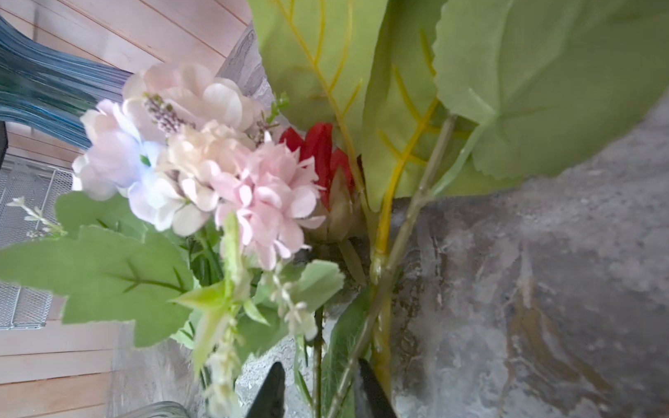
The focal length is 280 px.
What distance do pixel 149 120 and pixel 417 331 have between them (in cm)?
14.0

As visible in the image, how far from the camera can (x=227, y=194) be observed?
0.084 metres

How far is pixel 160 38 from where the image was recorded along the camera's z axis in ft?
1.405

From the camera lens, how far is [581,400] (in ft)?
0.292

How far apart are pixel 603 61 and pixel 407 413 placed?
0.138 meters

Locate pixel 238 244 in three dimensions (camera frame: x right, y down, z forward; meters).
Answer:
(-0.029, 0.010, 0.081)

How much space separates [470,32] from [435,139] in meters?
0.032

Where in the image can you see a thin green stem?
[417,198]

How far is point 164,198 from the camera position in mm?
90

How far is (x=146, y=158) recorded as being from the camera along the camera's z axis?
0.109m

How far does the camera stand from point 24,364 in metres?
0.562

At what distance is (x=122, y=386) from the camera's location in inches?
19.96

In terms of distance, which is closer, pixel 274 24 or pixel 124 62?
pixel 274 24

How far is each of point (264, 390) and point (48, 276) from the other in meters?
0.078

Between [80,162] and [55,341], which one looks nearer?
[80,162]

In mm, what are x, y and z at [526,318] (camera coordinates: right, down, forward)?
(70, 37, 103)

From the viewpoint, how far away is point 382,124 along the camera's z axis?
4.30 inches
